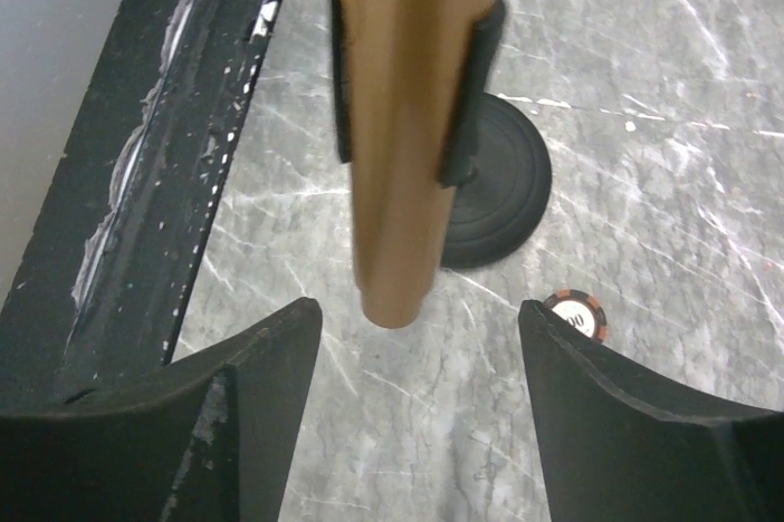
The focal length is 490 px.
The gap between the jaw tips and the poker chip at (574,305) is about 160mm.
